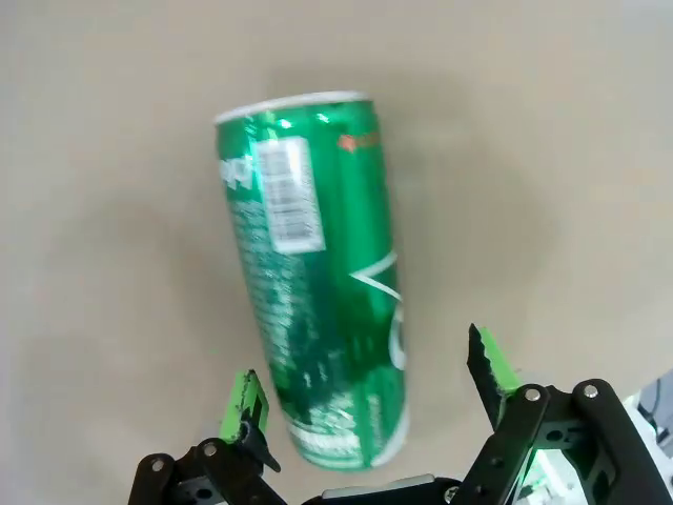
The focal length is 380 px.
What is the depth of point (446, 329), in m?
0.174
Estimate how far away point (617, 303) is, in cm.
18.3
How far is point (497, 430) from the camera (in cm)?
8.2
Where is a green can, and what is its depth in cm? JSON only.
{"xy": [302, 168], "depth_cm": 10.0}
